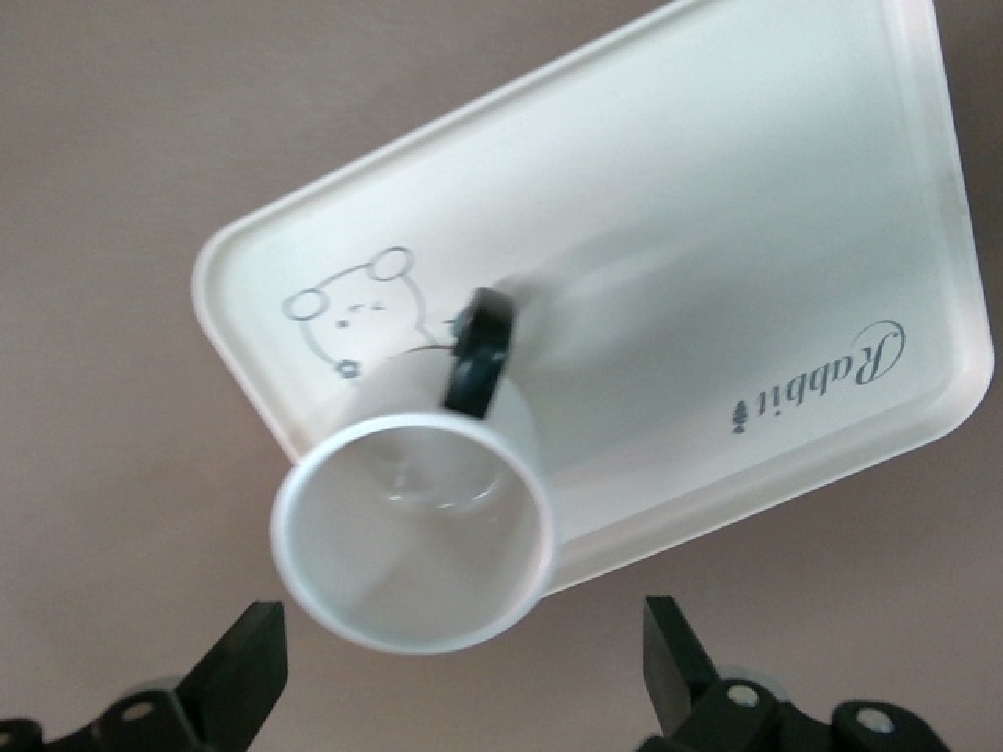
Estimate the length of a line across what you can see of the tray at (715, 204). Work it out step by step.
True size ≈ 22.4 cm
Edges: (530, 75), (716, 527)
Size in the image = √((716 − 530)² + (527 − 75)²) = 489 px
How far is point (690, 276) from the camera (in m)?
0.261
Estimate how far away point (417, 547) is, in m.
0.267
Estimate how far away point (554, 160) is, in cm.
24.3
